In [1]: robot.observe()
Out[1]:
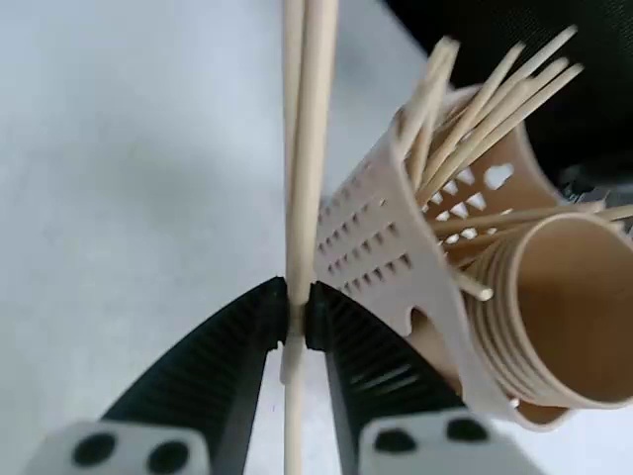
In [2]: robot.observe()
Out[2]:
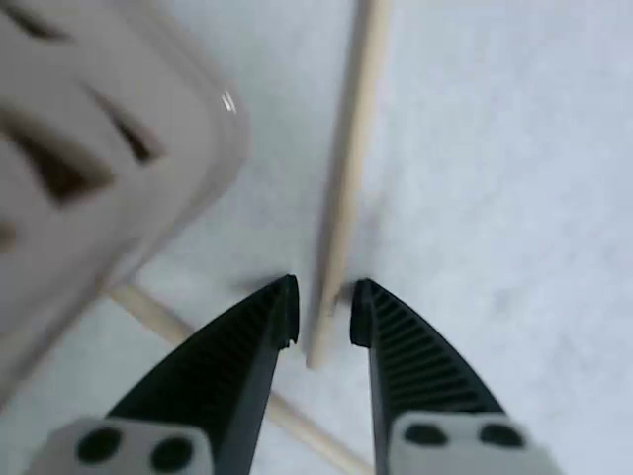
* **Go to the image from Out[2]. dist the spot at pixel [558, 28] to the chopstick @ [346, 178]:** 7.0 cm
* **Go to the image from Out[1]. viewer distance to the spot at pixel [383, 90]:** 37.2 cm
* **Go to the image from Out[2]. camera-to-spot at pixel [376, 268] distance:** 14.7 cm
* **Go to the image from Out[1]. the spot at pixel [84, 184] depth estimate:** 28.8 cm
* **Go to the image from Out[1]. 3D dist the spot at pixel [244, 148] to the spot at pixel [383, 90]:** 13.0 cm
